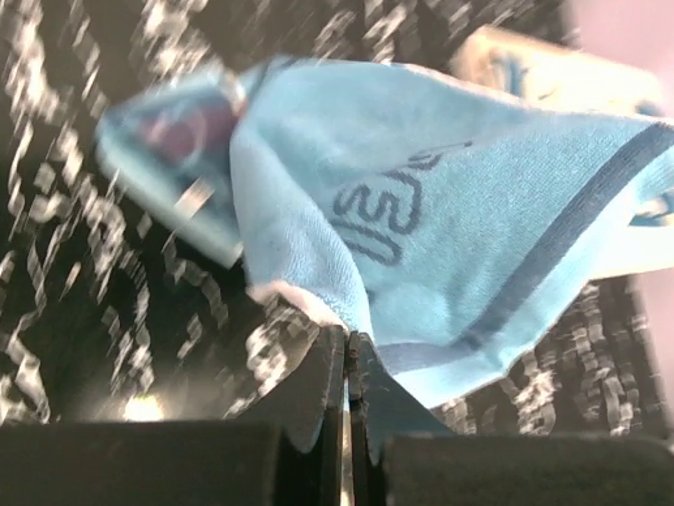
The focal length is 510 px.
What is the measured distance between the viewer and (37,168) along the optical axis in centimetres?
35.2

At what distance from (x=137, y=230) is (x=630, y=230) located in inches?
23.40

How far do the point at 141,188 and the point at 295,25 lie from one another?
0.753ft

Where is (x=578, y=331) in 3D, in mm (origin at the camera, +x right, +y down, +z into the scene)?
(298, 98, 612)

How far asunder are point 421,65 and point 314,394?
0.548 metres

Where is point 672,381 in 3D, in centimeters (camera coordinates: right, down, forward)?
(49.9, 19.1, 72.4)

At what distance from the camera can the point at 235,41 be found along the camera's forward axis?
18.02 inches

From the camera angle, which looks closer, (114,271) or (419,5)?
(114,271)

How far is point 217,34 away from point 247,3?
50mm

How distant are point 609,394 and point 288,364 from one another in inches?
17.44

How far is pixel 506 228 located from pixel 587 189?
0.035 m

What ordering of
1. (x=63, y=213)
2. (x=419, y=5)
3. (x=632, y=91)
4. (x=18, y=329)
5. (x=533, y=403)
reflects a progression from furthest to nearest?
(x=632, y=91)
(x=419, y=5)
(x=533, y=403)
(x=63, y=213)
(x=18, y=329)

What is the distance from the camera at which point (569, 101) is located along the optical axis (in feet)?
2.078

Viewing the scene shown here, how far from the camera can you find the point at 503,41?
0.578 metres

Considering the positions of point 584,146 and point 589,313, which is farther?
point 589,313

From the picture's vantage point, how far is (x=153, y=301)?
14.52 inches

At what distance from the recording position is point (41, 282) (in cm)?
33.6

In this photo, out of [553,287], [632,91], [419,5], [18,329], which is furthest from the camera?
[632,91]

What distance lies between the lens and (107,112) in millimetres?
385

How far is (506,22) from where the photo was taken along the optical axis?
26.86 inches

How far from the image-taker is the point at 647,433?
64.0cm

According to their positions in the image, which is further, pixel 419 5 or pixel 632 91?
pixel 632 91

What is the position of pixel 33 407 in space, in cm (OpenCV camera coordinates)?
(-19.0, 9.7, 31.7)
